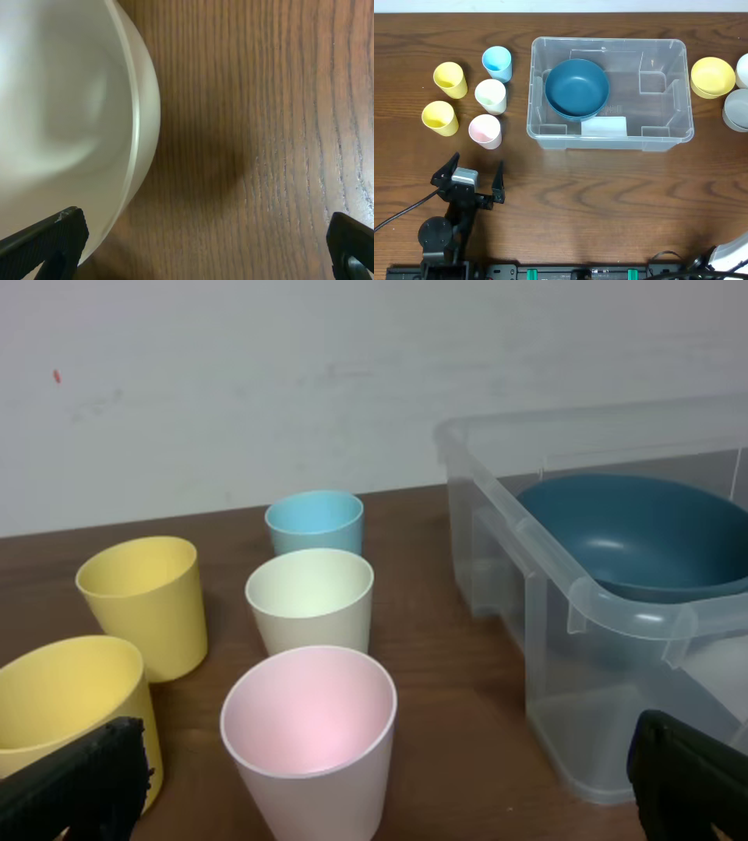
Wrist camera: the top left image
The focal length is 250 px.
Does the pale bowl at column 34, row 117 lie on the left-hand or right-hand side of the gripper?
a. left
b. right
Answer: a.
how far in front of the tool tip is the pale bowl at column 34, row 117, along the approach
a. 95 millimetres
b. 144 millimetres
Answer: a.
